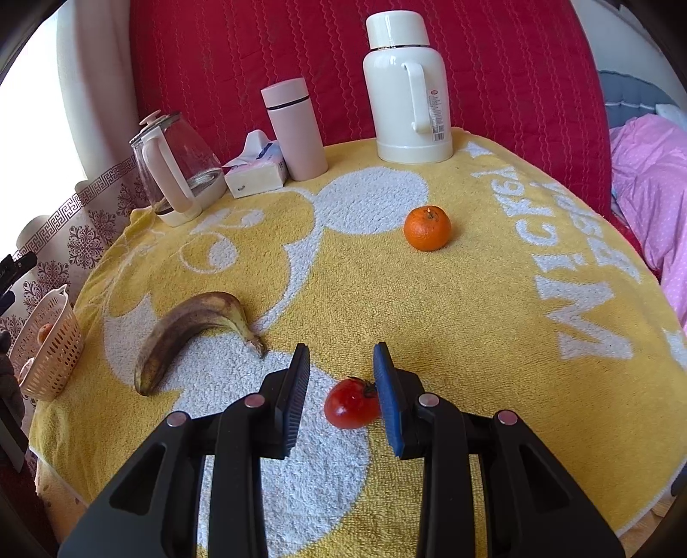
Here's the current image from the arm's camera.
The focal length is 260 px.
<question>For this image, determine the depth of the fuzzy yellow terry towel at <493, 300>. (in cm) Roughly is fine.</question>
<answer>16 cm.</answer>
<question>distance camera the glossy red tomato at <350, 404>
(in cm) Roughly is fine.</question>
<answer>12 cm.</answer>
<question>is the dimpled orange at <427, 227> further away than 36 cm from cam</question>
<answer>No.</answer>
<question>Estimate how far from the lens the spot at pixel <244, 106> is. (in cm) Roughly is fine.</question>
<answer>63 cm.</answer>
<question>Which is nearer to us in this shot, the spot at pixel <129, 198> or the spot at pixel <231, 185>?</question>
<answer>The spot at pixel <231, 185>.</answer>
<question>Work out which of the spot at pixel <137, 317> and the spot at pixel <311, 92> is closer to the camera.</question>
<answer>The spot at pixel <137, 317>.</answer>
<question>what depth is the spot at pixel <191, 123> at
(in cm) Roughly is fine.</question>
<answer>66 cm.</answer>
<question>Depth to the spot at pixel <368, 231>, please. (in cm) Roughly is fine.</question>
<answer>25 cm.</answer>
